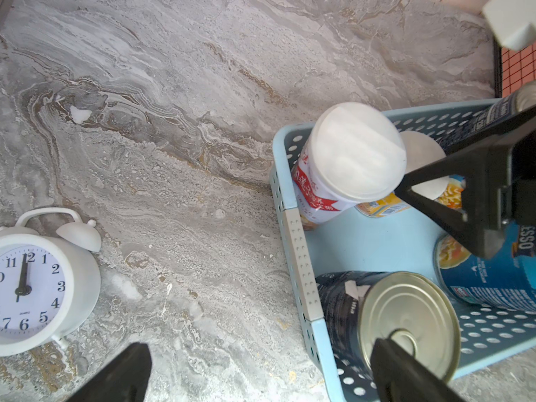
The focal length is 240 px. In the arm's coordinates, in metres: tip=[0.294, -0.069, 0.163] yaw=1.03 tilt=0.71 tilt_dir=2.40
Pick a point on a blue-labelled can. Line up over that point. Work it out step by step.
Blue-labelled can: pixel (516, 281)
Where the gripper would land: (237, 300)
Error right in the image: about 0.238 m
Error up in the image: about 0.020 m
Image right, in the arm's axes = (cos(yaw), sin(yaw)) = (cos(1.03), sin(1.03)) = (0.515, 0.857)
Image up, in the arm's axes = (-sin(yaw), cos(yaw)) = (-0.857, 0.515)
Move = error right * image right + error up * image up = 0.238 * (0.515, 0.857) + 0.020 * (-0.857, 0.515) = (0.105, 0.214) m
Goal = tip + move = (0.294, -0.069) + (0.105, 0.214) = (0.399, 0.145) m
Length of the move = sqrt(0.105^2 + 0.214^2) = 0.238 m
Lined up before moving (within 0.02 m)? 0.238 >= 0.02, so no
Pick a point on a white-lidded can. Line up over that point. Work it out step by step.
White-lidded can: pixel (352, 161)
Where the gripper would land: (237, 300)
Error right in the image: about 0.062 m
Error up in the image: about 0.091 m
Image right, in the arm's axes = (cos(yaw), sin(yaw)) = (cos(1.03), sin(1.03)) = (0.515, 0.857)
Image up, in the arm's axes = (-sin(yaw), cos(yaw)) = (-0.857, 0.515)
Move = error right * image right + error up * image up = 0.062 * (0.515, 0.857) + 0.091 * (-0.857, 0.515) = (-0.046, 0.100) m
Goal = tip + move = (0.294, -0.069) + (-0.046, 0.100) = (0.248, 0.031) m
Length of the move = sqrt((-0.046)^2 + 0.100^2) = 0.110 m
Lined up before moving (within 0.02 m)? 0.110 >= 0.02, so no
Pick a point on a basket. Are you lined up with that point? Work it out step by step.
Basket: pixel (357, 241)
Where the gripper would land: (237, 300)
Error right in the image: about 0.134 m
Error up in the image: about 0.058 m
Image right, in the arm's axes = (cos(yaw), sin(yaw)) = (cos(1.03), sin(1.03)) = (0.515, 0.857)
Image up, in the arm's axes = (-sin(yaw), cos(yaw)) = (-0.857, 0.515)
Move = error right * image right + error up * image up = 0.134 * (0.515, 0.857) + 0.058 * (-0.857, 0.515) = (0.019, 0.145) m
Goal = tip + move = (0.294, -0.069) + (0.019, 0.145) = (0.313, 0.076) m
Length of the move = sqrt(0.019^2 + 0.145^2) = 0.146 m
Lined up (within 0.02 m)? 0.146 >= 0.02, so no
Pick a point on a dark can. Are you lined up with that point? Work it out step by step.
Dark can: pixel (375, 304)
Where the gripper would land: (237, 300)
Error right in the image: about 0.081 m
Error up in the image: about 0.009 m
Image right, in the arm's axes = (cos(yaw), sin(yaw)) = (cos(1.03), sin(1.03)) = (0.515, 0.857)
Image up, in the arm's axes = (-sin(yaw), cos(yaw)) = (-0.857, 0.515)
Move = error right * image right + error up * image up = 0.081 * (0.515, 0.857) + 0.009 * (-0.857, 0.515) = (0.034, 0.074) m
Goal = tip + move = (0.294, -0.069) + (0.034, 0.074) = (0.328, 0.005) m
Length of the move = sqrt(0.034^2 + 0.074^2) = 0.081 m
Lined up (within 0.02 m)? 0.081 >= 0.02, so no
